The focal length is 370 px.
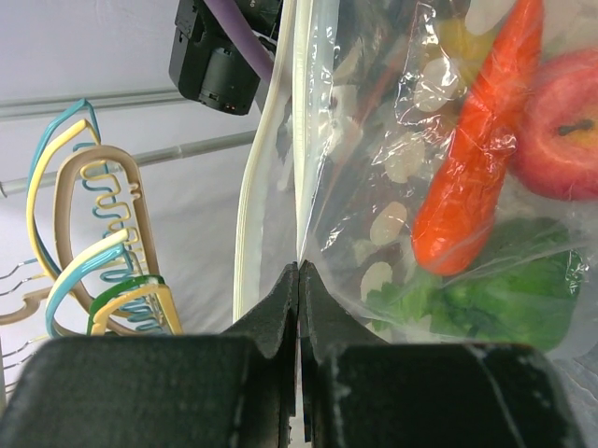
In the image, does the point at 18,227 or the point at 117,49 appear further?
the point at 117,49

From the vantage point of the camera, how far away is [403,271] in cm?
22.5

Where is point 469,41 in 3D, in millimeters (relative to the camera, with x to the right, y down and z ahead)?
(84, -93, 183)

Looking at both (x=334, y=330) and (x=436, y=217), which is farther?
(x=436, y=217)

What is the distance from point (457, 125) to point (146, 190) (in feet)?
2.325

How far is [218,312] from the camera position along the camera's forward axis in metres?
0.725

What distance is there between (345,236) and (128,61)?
0.761m

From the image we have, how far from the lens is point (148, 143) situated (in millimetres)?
830

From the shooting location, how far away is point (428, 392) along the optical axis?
0.100 feet

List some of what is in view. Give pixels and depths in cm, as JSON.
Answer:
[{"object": "zip-top bag", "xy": [374, 187], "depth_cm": 21.3}, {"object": "pale zipper", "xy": [250, 206], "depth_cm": 15.5}, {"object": "red apple", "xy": [565, 126], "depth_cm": 18.3}]

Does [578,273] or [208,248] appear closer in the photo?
[578,273]

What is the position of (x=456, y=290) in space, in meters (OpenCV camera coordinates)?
(0.094, 0.041, 0.224)

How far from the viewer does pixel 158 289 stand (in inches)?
12.64

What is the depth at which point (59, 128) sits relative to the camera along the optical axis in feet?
2.183

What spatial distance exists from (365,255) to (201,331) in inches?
22.38

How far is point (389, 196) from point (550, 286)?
111mm

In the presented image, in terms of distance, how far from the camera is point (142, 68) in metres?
0.790

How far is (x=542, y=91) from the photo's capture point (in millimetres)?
181
